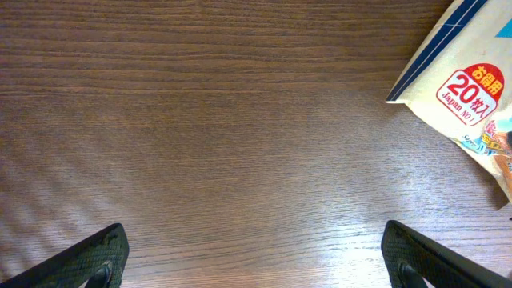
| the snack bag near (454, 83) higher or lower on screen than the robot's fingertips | Higher |
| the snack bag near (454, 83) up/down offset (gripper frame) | Up 3.4 centimeters |
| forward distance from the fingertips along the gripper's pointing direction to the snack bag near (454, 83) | 9.9 centimeters |
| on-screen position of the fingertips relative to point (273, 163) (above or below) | Below |
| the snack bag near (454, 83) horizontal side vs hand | Right |
